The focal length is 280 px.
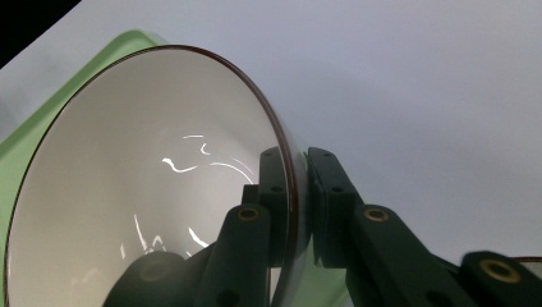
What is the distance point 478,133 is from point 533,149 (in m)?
0.029

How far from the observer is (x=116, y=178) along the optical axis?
0.508 ft

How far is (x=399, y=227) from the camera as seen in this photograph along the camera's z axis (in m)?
0.063

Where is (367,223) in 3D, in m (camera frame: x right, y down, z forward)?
(0.022, 0.016, 0.063)

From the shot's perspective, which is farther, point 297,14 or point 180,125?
point 297,14

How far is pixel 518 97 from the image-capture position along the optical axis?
0.186m

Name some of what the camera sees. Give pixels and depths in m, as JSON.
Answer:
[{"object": "bowl", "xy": [154, 186], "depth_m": 0.158}]

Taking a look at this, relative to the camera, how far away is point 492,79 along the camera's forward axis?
196 mm

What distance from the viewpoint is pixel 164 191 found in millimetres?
159

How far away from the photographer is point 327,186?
0.074 m

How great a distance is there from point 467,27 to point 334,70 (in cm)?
10.7

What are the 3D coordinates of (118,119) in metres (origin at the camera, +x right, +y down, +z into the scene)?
(-0.074, -0.016, 0.135)

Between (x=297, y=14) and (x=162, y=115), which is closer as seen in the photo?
(x=162, y=115)

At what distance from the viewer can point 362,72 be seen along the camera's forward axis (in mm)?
231

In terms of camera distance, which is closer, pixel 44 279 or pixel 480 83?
pixel 44 279

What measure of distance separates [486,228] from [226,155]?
15.5 centimetres

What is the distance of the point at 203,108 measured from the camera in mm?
118

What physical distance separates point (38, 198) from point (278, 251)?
0.448 feet
